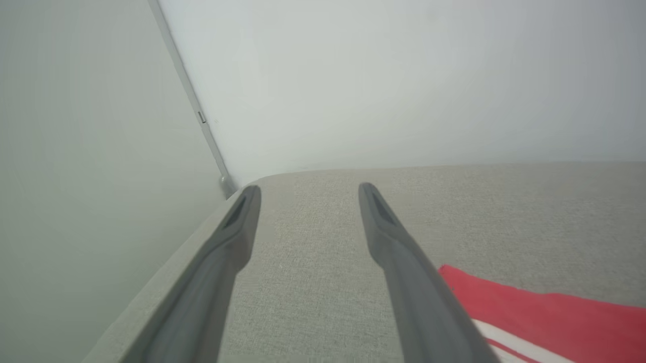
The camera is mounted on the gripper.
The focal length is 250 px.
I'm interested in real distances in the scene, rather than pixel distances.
| measured distance the spot at pixel [422, 289] to the spot at pixel [100, 249] | 68 cm. |
| measured distance the spot at pixel [332, 316] to the spot at pixel [432, 26] | 57 cm. |
| measured distance the spot at pixel [577, 190] to the spot at pixel [549, 305] | 21 cm. |
| camera depth of the spot at pixel [312, 54] | 61 cm. |
| the spot at pixel [549, 305] camera distance | 19 cm. |
